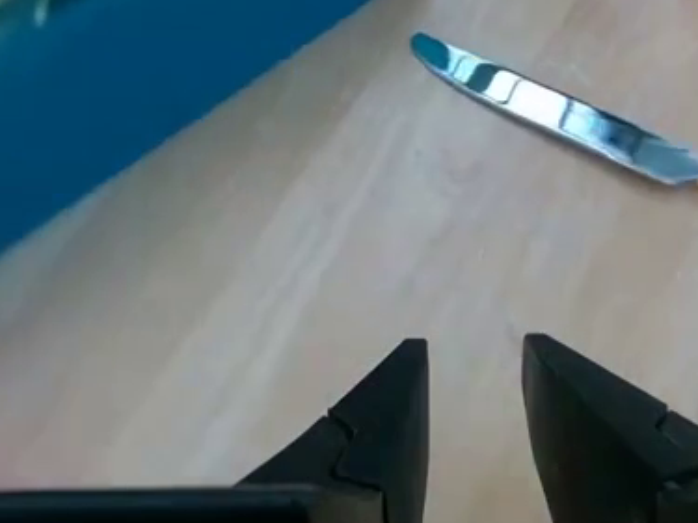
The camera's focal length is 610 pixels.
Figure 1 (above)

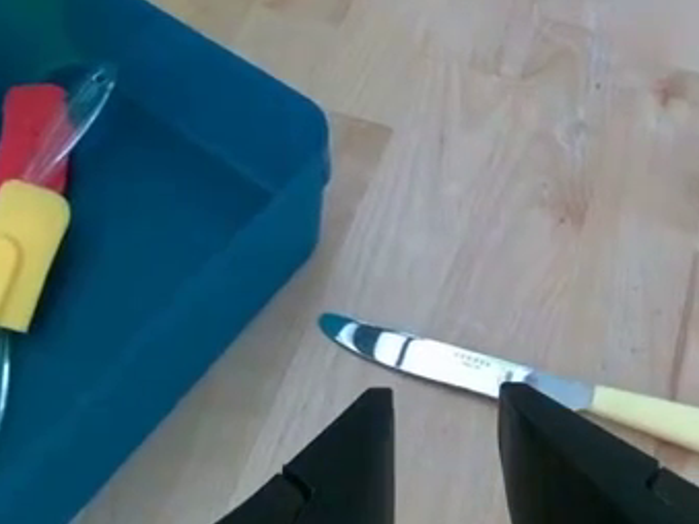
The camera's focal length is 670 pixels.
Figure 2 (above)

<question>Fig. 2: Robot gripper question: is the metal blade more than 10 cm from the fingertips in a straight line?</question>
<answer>yes</answer>
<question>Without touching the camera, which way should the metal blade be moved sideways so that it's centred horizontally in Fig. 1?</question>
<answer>left</answer>
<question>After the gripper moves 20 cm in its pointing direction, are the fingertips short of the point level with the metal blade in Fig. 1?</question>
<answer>no</answer>
